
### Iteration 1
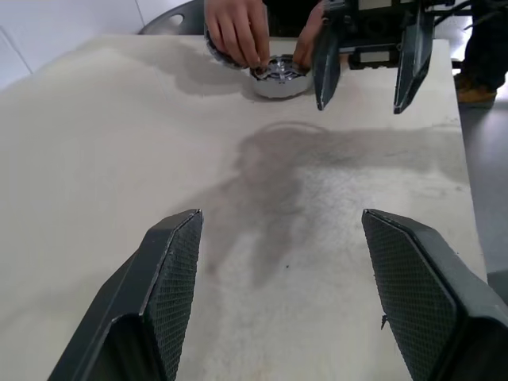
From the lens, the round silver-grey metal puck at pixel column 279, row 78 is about 43.0 centimetres away.
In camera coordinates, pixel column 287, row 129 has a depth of 39.2 centimetres.
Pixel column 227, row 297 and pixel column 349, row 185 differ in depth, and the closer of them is pixel column 227, row 297.
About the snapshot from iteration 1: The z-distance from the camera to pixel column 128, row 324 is 5.9 centimetres.

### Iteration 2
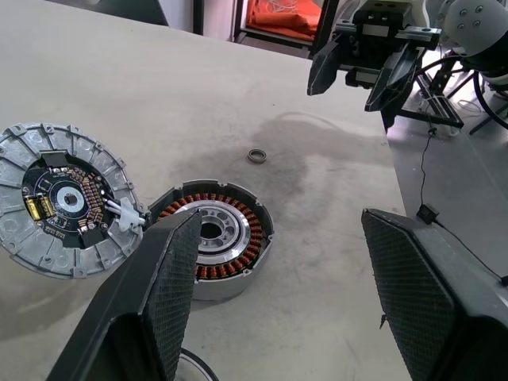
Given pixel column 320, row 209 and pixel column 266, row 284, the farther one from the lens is pixel column 320, row 209.
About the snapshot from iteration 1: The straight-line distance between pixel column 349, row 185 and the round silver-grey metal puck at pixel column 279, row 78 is 20.1 centimetres.
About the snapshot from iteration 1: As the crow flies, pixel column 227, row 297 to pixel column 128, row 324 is 19.2 centimetres.
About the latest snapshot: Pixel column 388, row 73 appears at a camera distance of 21.2 centimetres.
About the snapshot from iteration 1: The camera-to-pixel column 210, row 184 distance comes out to 33.5 centimetres.
